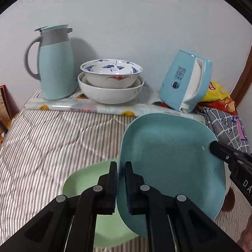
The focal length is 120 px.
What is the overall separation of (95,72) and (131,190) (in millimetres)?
381

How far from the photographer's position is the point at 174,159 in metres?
0.144

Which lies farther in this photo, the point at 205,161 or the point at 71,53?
the point at 71,53

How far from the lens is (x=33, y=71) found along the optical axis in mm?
365

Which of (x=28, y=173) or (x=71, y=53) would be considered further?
(x=71, y=53)

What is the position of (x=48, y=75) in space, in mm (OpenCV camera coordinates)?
(-220, -152, 269)

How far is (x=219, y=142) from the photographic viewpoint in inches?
4.93

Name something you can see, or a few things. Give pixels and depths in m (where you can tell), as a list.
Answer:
- larger white bowl (110, 94): 0.273 m
- striped bed cover (44, 145): 0.231 m
- crane-painted bowl (111, 72)

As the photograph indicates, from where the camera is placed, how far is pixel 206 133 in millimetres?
145

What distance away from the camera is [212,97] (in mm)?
380

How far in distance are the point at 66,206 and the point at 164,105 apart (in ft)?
1.313

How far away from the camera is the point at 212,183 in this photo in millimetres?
116

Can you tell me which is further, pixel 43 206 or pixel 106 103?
pixel 106 103

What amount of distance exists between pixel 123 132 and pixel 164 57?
1.095ft

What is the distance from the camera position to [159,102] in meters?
0.404

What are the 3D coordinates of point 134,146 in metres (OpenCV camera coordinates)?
(0.011, 0.024, 0.141)

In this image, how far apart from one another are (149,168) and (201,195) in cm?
8.7

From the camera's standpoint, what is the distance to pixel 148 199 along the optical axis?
0.211 ft
